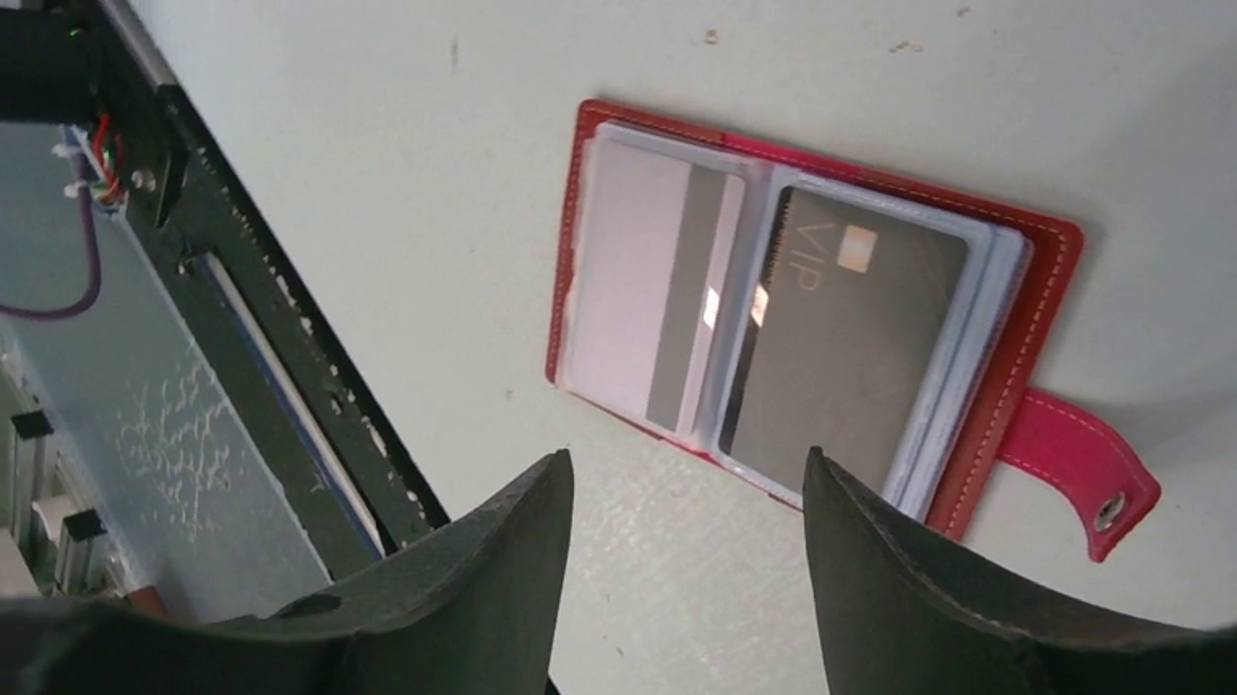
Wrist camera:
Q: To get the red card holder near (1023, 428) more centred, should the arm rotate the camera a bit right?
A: Yes
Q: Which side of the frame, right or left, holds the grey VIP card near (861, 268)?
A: Right
